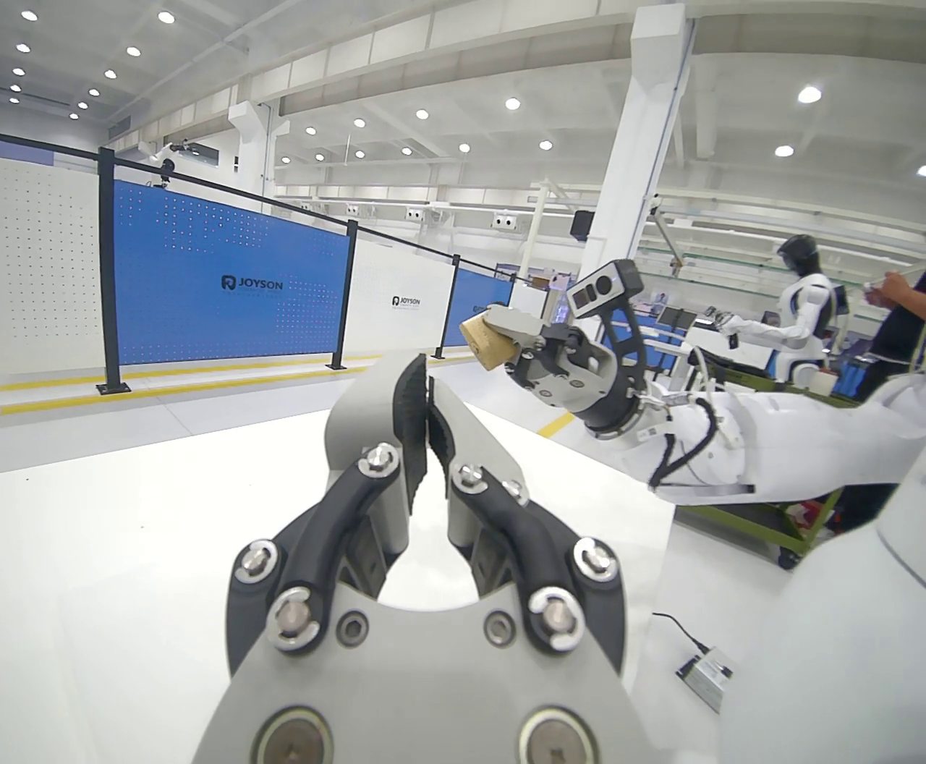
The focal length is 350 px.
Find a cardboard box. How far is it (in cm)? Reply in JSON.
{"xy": [487, 341], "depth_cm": 28.1}
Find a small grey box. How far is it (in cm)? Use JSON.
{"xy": [705, 678], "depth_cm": 85.3}
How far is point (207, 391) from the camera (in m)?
1.920
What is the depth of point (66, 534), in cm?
29.9
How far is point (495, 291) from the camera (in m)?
4.504
